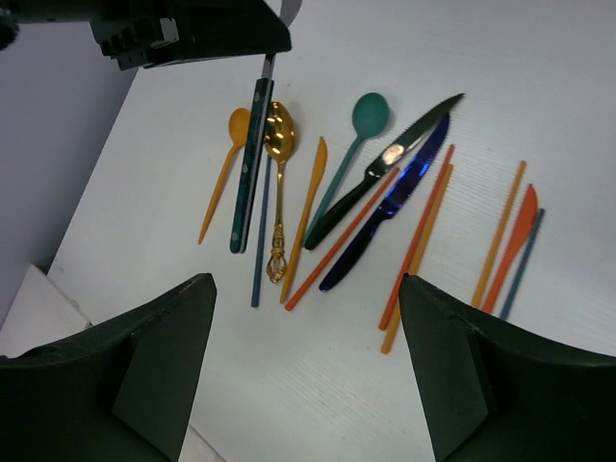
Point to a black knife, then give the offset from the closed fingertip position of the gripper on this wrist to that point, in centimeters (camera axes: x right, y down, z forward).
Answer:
(383, 168), offset (7.9, -8.2, 23.3)

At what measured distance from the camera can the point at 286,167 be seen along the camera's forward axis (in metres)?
0.439

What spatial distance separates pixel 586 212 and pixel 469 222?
88 millimetres

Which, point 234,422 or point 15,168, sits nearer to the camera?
point 234,422

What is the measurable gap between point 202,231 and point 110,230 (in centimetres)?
18.2

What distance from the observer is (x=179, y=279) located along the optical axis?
1.589 feet

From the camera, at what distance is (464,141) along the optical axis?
1.164 ft

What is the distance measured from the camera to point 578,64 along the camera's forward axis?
32.2 centimetres

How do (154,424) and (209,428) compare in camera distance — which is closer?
(154,424)

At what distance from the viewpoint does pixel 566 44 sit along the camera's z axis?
32.9cm

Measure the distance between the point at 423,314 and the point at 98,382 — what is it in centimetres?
8.9

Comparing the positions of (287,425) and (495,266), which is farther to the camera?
(287,425)

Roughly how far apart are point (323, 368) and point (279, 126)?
262 millimetres

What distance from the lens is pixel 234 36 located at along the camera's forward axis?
0.206m

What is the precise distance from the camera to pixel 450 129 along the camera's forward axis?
0.362 m

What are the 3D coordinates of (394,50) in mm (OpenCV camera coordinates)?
(96, -191, 402)

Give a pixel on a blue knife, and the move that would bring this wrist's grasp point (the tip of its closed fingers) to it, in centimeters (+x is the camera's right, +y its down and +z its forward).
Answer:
(393, 204), offset (8.7, -4.5, 22.4)

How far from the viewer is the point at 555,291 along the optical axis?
0.303m

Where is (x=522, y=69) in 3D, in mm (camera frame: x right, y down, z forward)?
(199, -146, 342)
